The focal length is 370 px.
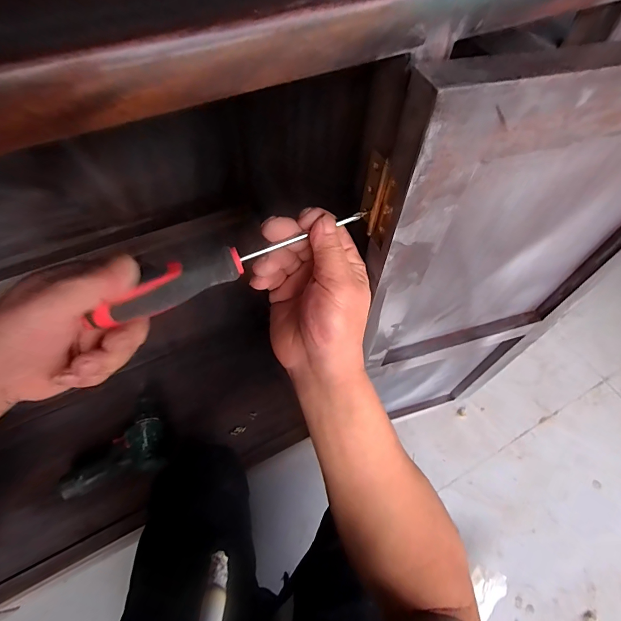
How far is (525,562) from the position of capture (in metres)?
0.792

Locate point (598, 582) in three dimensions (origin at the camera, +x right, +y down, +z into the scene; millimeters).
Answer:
(604, 570, 781)

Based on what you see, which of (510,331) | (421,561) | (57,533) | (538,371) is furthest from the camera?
(538,371)

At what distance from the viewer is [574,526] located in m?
0.831

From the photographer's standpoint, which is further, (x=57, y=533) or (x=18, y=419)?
(x=18, y=419)

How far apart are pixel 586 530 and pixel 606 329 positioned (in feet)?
1.857

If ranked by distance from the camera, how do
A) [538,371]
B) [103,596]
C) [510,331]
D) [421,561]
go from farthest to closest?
1. [538,371]
2. [103,596]
3. [510,331]
4. [421,561]

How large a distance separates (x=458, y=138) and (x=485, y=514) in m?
0.905

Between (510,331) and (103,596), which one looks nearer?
(510,331)

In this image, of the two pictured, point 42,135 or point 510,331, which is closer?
point 42,135

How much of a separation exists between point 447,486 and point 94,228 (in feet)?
2.934

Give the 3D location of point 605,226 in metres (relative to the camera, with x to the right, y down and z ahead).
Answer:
(0.304, -0.086, 0.383)

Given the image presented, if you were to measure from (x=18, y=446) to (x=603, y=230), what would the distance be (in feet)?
3.448

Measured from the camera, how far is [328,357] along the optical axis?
0.268 metres

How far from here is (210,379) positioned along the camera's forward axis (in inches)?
33.52

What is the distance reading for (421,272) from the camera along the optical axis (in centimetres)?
31.0

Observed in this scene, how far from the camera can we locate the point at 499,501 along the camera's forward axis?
2.808 feet

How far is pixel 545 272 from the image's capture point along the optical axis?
0.437 metres

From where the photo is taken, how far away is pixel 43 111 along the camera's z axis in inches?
5.18

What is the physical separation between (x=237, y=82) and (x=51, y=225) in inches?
18.82

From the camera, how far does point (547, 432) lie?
94.2cm

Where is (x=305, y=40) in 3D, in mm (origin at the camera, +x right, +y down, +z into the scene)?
(-2, -115, 158)

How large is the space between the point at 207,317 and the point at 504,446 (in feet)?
2.603
